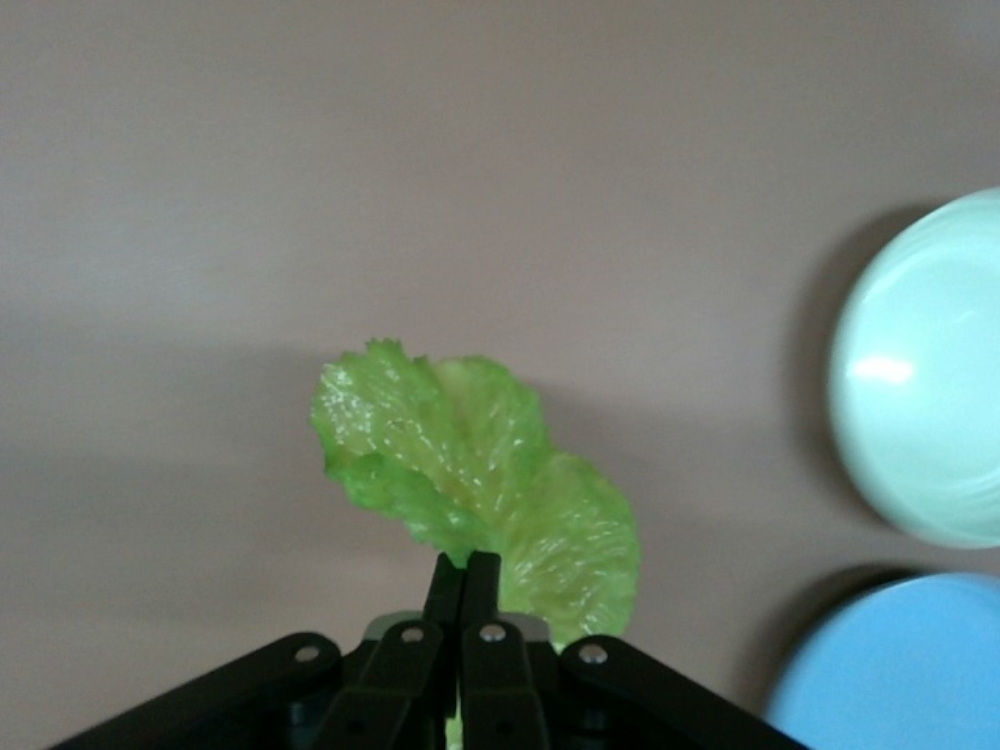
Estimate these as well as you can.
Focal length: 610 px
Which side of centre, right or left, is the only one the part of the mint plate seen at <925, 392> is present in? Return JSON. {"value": "right"}
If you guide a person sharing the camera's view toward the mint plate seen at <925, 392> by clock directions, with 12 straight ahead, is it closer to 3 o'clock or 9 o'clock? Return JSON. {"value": "3 o'clock"}
